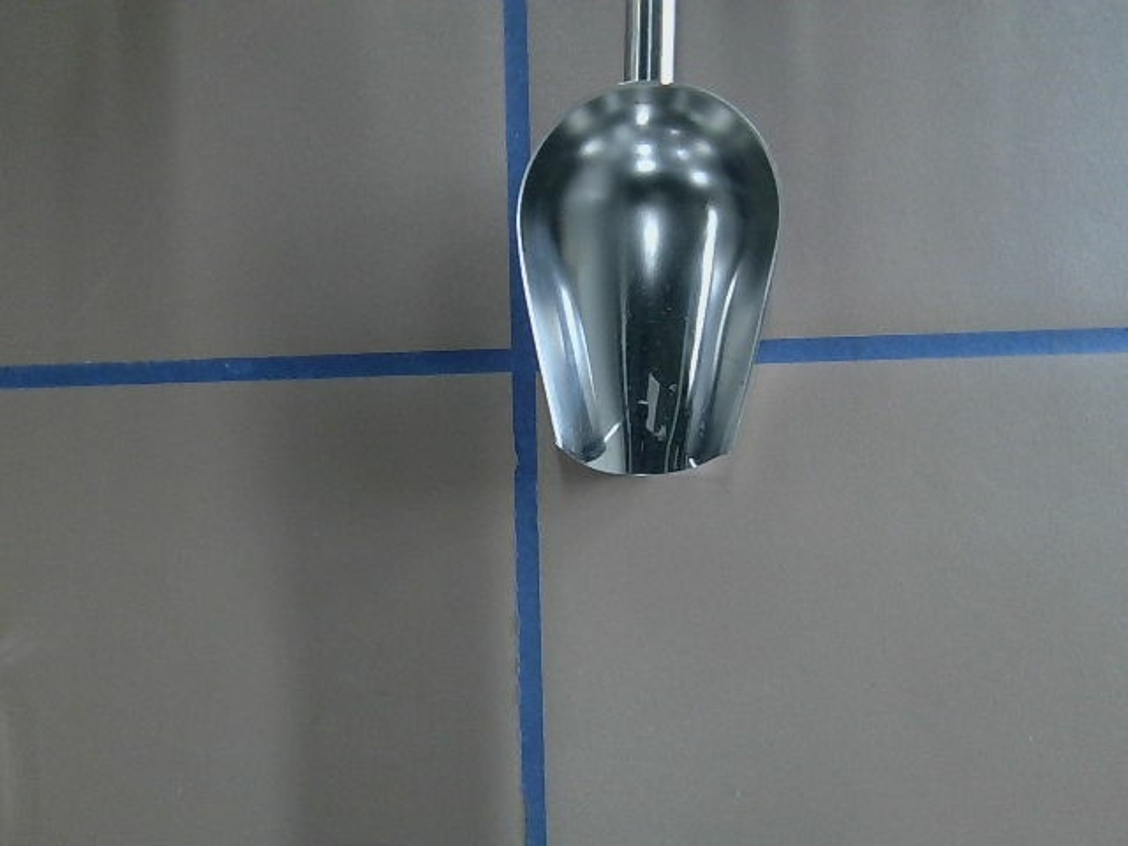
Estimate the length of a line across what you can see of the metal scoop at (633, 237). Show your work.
Real span ≈ 9.6 cm
Edges: (517, 237), (776, 237)
Apparent span = 776 - 517 = 259 px
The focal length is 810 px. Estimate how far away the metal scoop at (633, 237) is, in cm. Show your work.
Depth = focal length · real span / apparent span = 810 · 9.6 / 259 = 30.0 cm
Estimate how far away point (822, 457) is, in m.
0.34
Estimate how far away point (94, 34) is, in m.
0.35
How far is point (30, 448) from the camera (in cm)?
35.3
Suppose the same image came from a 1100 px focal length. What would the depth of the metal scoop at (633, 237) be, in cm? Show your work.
Depth = focal length · real span / apparent span = 1100 · 9.6 / 259 = 40.8 cm
